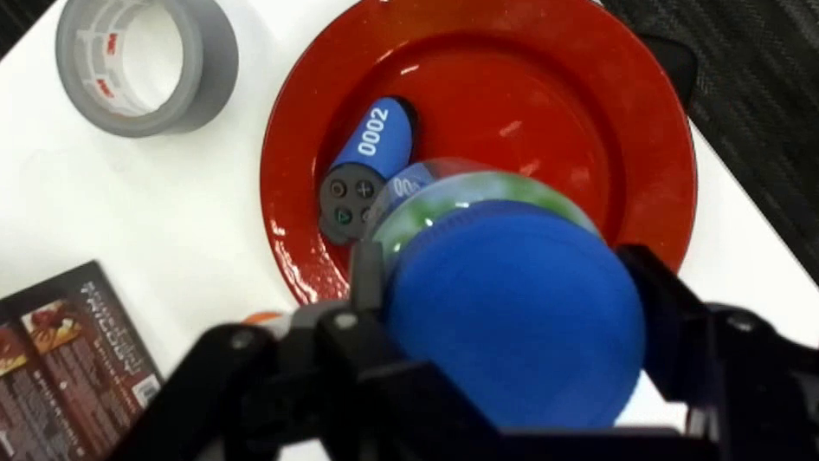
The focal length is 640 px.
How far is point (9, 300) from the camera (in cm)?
41.1
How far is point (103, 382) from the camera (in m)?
0.431
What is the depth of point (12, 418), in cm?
38.0
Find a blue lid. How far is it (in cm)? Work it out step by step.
Position in the image: (511, 292)
Edges: (423, 231), (628, 397)
Size in the image = sqrt((628 - 423)**2 + (397 - 231)**2) = 264 px
Actual size ~ 5.9 cm
Distance = focal length * actual size / size in the image = 640 * 5.9 / 264 = 14.3 cm
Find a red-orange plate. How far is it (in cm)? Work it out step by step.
Position in the image: (534, 84)
Edges: (263, 147), (682, 109)
Size in the image = sqrt((682 - 263)**2 + (147 - 109)**2) = 421 px
Actual size ~ 24.5 cm
Distance = focal length * actual size / size in the image = 640 * 24.5 / 421 = 37.2 cm
